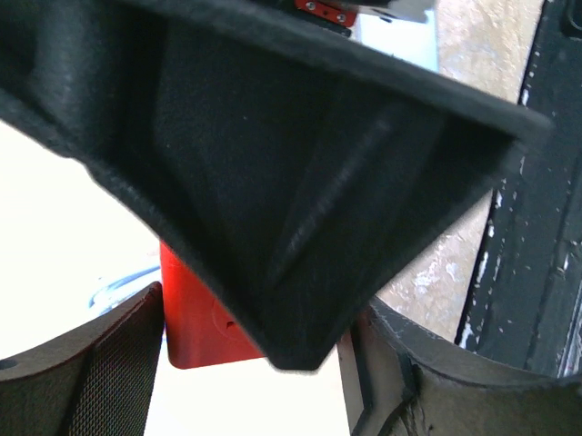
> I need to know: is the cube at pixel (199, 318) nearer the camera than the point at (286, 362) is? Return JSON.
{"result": false}
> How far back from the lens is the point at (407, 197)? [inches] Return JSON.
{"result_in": 2.7}
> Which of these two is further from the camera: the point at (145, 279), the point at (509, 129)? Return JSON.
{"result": "point at (145, 279)"}
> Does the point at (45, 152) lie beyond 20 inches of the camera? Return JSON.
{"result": false}
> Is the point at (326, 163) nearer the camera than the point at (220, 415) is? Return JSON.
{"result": true}
